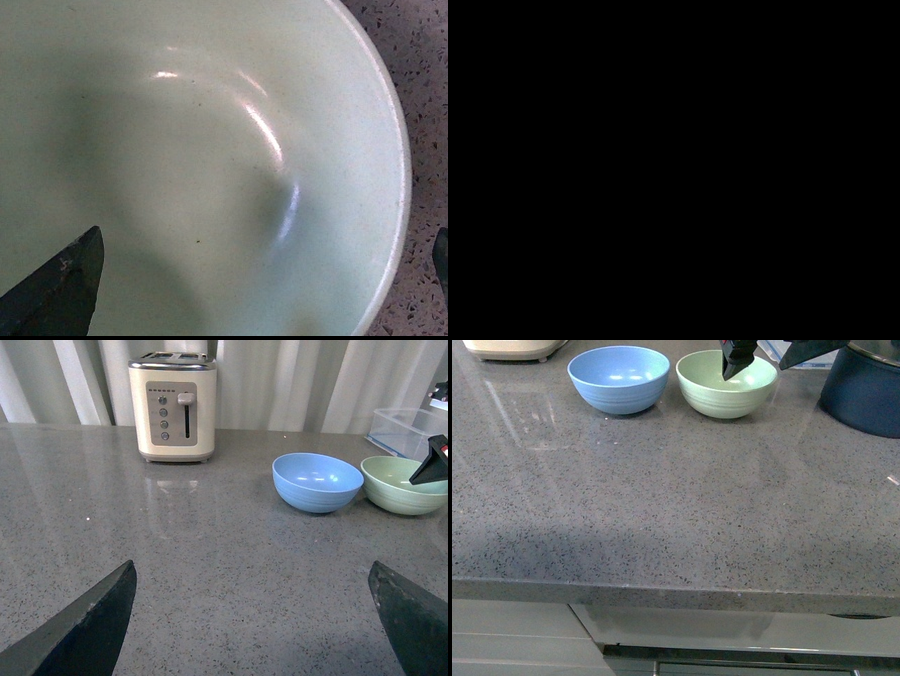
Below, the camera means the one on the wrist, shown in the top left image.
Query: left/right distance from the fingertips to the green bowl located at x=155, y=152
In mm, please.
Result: Left 35 mm
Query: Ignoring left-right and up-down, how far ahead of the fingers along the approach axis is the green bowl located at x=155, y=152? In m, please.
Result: Around 0.058 m
